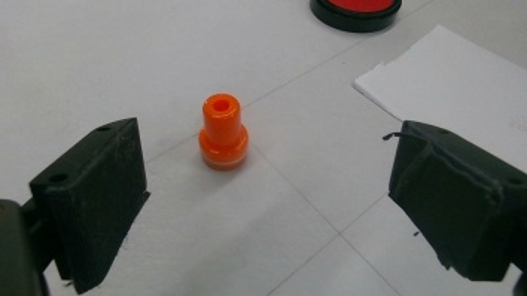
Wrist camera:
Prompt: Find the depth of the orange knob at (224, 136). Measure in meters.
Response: About 0.154 meters.

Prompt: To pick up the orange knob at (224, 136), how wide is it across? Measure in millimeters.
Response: About 23 millimeters.

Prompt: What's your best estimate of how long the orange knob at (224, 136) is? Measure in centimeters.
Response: About 3.8 centimeters.

